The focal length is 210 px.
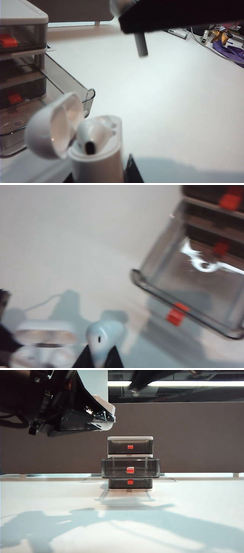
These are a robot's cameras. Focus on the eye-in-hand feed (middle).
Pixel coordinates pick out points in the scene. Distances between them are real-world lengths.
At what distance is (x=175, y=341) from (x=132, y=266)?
0.135 meters

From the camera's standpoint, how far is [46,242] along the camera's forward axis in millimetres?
441

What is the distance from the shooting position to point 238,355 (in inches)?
10.71

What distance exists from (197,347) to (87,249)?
25.2 centimetres

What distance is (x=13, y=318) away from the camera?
396mm

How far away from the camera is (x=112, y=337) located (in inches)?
3.61

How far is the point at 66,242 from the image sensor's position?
425mm

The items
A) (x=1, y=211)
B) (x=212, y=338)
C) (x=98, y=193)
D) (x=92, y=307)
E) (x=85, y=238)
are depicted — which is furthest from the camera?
(x=1, y=211)

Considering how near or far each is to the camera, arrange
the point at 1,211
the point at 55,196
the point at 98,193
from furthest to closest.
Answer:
the point at 1,211 → the point at 55,196 → the point at 98,193

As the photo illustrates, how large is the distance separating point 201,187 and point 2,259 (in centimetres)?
42.1

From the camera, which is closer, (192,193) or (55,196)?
(192,193)

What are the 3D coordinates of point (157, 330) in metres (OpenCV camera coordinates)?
(0.051, 0.078, 0.312)

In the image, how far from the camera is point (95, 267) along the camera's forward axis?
38.4 centimetres

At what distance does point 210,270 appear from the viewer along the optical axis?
0.321 meters

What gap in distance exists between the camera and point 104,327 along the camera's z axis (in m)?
0.092

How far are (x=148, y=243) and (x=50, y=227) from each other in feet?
0.730

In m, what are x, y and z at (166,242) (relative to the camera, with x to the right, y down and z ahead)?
(0.059, -0.044, 0.279)

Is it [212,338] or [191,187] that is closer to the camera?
[191,187]

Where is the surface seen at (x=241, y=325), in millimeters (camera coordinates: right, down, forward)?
(112, 46, 202)

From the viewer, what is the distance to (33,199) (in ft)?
1.651

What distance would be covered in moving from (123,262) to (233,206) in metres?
0.201

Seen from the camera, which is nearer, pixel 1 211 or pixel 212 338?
pixel 212 338

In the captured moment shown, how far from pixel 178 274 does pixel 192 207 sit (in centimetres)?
10.2
